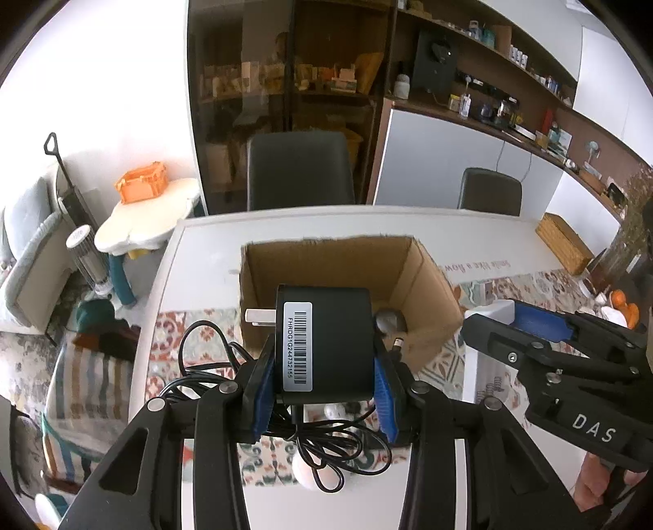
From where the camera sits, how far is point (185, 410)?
6.7 cm

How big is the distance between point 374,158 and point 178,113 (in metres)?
1.112

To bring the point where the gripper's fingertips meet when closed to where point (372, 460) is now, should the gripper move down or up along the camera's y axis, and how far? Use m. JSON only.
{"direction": "down", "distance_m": 0.206}

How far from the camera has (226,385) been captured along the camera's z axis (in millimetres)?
77

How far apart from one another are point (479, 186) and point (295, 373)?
34.94 inches

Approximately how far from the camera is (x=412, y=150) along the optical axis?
0.977 metres

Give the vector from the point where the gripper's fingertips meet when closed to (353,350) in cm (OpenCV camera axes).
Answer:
(1.3, -0.4, -2.9)

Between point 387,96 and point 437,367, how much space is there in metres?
1.099

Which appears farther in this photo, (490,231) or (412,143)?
(412,143)

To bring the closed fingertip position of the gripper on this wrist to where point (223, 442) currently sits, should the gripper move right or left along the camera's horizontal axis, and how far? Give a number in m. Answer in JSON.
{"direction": "left", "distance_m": 0.026}

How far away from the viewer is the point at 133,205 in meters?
1.070

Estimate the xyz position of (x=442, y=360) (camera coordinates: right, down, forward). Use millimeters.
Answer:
(195, 137, 366)

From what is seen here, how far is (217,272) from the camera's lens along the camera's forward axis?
0.466 m

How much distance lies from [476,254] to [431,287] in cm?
37.5

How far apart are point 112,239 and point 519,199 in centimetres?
183.0

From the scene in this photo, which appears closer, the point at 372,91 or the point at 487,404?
the point at 487,404

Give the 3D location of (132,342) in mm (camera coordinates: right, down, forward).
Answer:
(-364, 124, 363)

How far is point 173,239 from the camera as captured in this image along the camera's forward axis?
52.6cm

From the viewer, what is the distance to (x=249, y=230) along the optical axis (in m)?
0.563

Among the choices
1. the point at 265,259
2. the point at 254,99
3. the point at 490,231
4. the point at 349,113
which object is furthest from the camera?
the point at 349,113

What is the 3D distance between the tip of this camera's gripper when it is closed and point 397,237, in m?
0.236

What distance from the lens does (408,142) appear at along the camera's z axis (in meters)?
0.951

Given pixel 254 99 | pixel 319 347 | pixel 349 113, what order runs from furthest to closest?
pixel 349 113 > pixel 254 99 > pixel 319 347

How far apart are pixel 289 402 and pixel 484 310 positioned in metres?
0.112

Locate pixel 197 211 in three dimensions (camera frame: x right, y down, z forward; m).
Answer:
(-0.671, -0.349, 1.178)

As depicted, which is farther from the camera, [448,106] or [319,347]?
[448,106]

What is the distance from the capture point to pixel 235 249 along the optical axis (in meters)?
0.514
